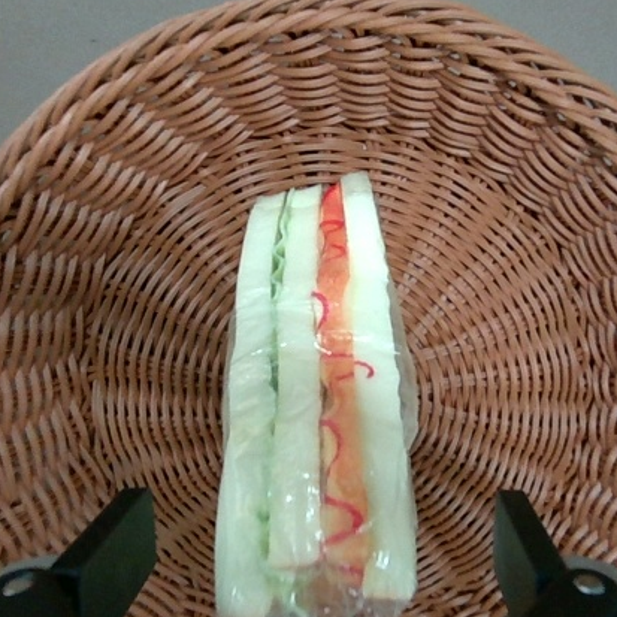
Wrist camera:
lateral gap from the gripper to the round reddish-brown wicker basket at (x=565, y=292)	right 9.5 cm
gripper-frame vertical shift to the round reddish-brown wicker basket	up 4.7 cm
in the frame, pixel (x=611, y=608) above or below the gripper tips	below
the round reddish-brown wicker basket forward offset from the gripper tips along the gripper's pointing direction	9.1 cm
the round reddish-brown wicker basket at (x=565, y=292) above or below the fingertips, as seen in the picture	above
